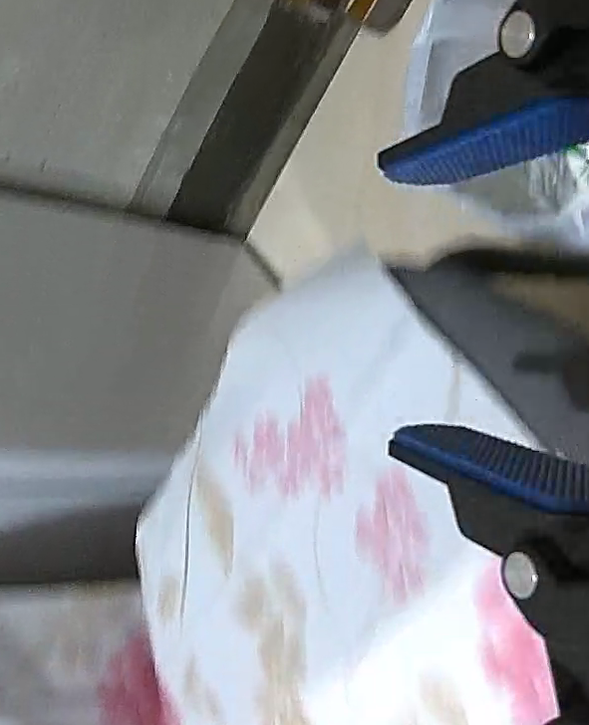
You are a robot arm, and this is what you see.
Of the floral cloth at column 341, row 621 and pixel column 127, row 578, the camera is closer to the floral cloth at column 341, row 621.
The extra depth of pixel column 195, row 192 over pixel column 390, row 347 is 0.848 m.
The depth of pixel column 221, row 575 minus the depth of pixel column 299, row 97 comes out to -0.714 m.
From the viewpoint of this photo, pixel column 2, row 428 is 0.492 m away.
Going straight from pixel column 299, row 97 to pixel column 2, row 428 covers 0.796 m.
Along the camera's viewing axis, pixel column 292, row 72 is 0.993 m out.
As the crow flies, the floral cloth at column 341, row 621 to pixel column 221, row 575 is 0.088 m.
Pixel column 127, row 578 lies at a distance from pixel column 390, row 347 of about 0.574 m.
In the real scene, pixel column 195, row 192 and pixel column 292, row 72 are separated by 0.280 m, point to point.
